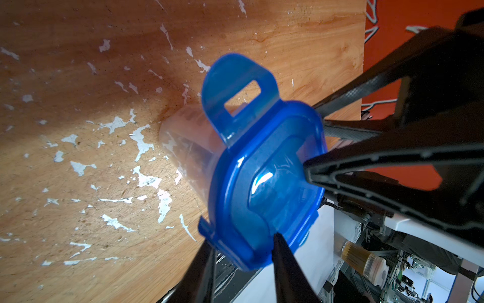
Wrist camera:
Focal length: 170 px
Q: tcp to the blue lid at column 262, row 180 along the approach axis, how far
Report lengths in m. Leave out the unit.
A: 0.010
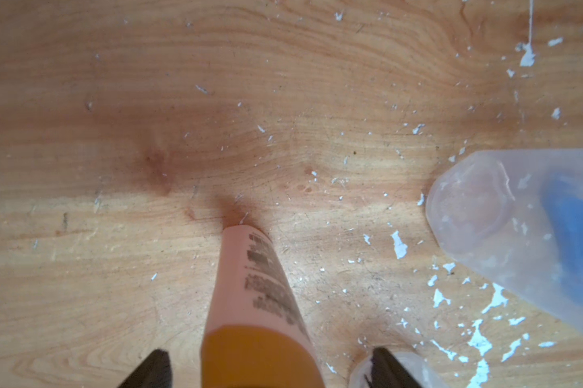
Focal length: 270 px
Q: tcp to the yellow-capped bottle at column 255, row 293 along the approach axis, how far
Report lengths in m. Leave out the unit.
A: 0.006
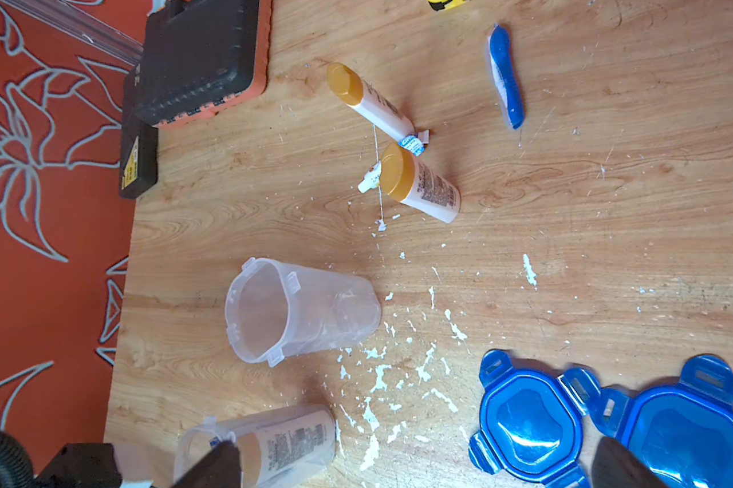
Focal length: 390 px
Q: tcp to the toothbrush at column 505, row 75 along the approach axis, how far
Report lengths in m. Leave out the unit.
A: 0.349
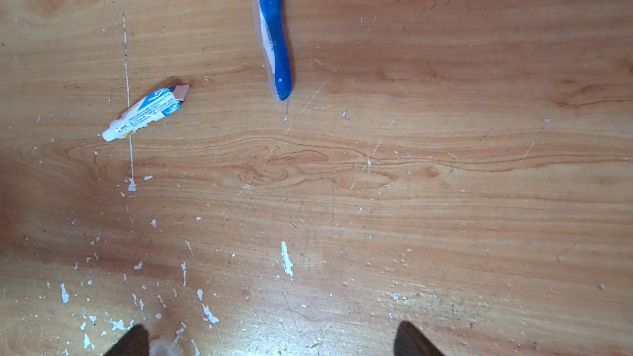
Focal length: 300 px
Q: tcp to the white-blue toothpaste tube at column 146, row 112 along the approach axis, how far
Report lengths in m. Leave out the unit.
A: 0.211
